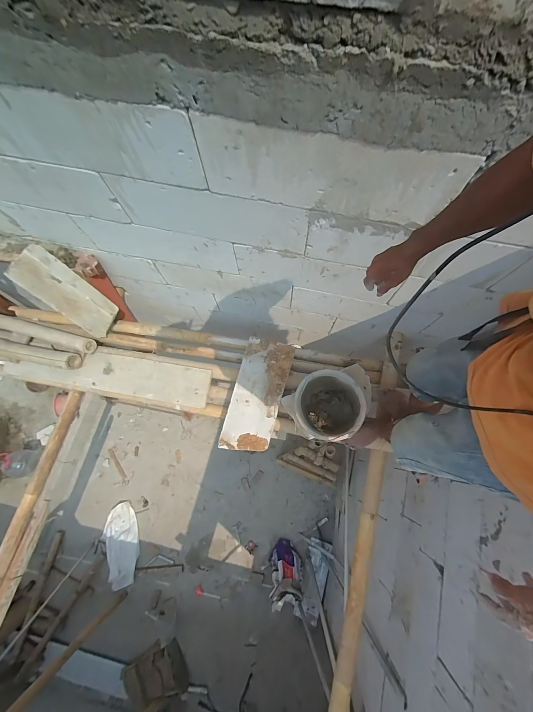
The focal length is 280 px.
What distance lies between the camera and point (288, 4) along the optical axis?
449 millimetres

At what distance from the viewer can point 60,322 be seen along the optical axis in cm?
161.6

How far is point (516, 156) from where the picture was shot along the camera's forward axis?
0.359 m

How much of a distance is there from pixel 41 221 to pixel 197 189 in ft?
2.586

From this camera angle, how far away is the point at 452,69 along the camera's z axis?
18.16 inches

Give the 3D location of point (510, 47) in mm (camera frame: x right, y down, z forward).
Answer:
(364, -457, 432)

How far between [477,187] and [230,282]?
99.0cm

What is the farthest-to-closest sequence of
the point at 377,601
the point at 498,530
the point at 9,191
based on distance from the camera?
the point at 377,601 → the point at 9,191 → the point at 498,530

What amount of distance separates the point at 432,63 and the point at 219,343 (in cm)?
121.1

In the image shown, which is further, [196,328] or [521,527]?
[196,328]

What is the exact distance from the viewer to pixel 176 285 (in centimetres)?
145.1

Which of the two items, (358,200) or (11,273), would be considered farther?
(11,273)

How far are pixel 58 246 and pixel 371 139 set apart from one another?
1.404 m

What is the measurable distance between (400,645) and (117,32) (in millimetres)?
2185

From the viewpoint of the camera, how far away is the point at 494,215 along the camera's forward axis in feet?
1.352

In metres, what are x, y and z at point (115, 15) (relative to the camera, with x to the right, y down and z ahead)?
(-0.251, -0.564, 0.505)

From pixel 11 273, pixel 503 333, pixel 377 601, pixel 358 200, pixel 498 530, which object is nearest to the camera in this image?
pixel 503 333

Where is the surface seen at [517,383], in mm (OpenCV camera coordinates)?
(364, 41, 400)

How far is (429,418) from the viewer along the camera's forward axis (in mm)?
667

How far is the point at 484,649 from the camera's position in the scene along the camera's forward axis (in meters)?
0.780

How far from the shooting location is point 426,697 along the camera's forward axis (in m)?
1.001

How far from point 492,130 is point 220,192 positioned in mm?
607

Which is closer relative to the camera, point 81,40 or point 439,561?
point 81,40
